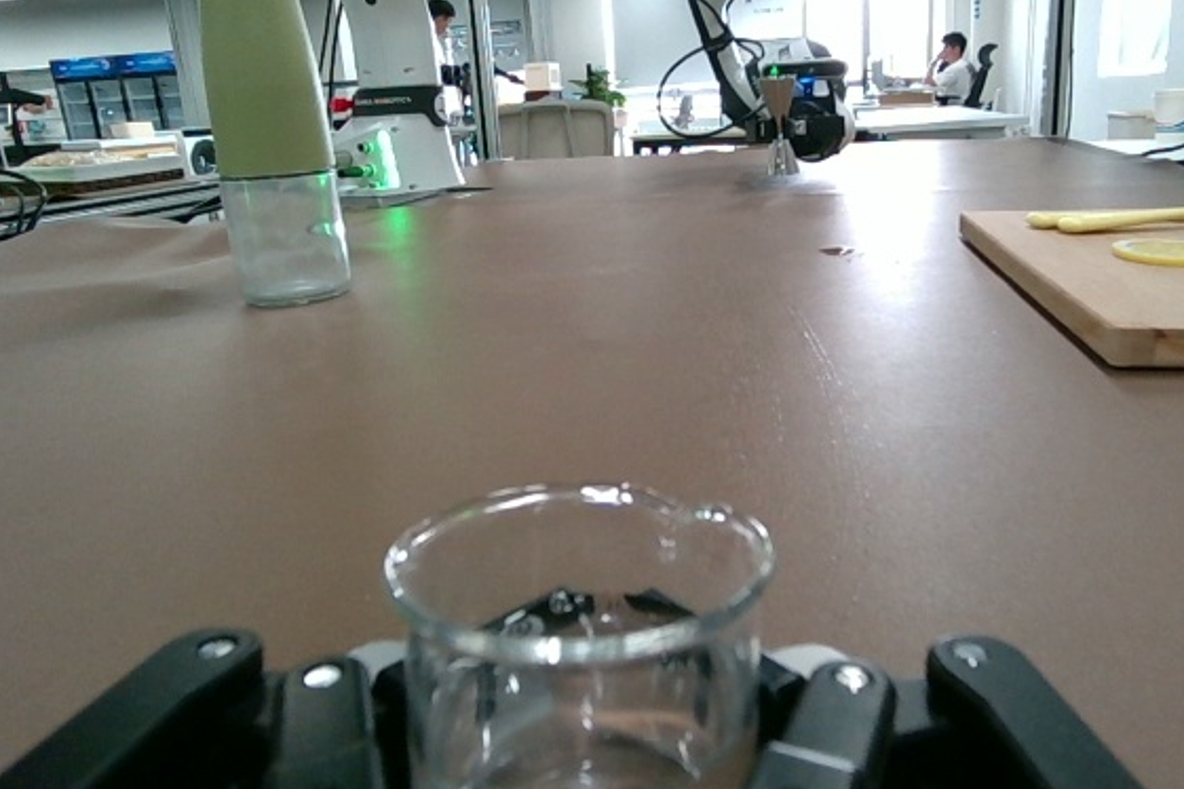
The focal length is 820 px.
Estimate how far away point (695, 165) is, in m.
1.409
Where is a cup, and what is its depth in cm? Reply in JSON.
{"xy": [585, 657], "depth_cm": 10.7}
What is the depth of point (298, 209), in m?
0.523
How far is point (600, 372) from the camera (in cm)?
36.4
